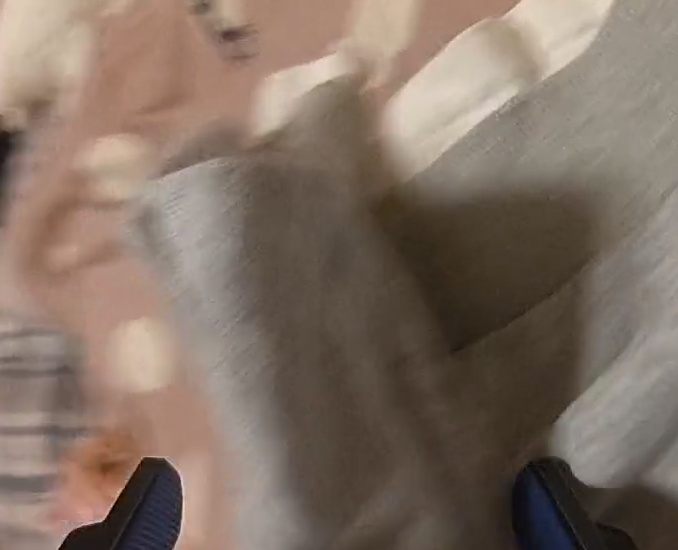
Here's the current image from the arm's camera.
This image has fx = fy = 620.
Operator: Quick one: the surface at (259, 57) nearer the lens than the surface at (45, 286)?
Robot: yes
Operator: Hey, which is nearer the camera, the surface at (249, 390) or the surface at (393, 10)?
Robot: the surface at (249, 390)
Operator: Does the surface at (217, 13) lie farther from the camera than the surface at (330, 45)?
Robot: yes
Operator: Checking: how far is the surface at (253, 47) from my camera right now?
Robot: 381 mm
